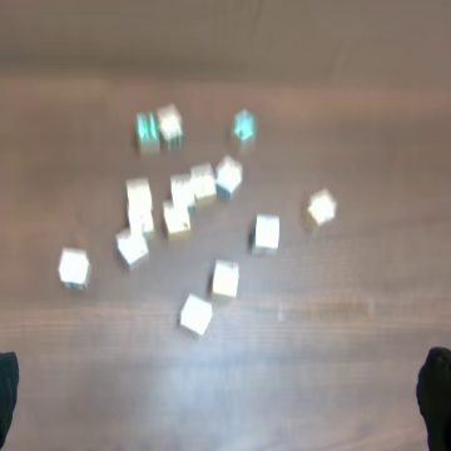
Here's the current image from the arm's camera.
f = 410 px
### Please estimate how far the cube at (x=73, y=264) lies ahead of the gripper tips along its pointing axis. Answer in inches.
Roughly 13.6 inches ahead of the tips.

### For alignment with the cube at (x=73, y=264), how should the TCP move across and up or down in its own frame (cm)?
Move 15.4 centimeters left and 18.4 centimeters down.

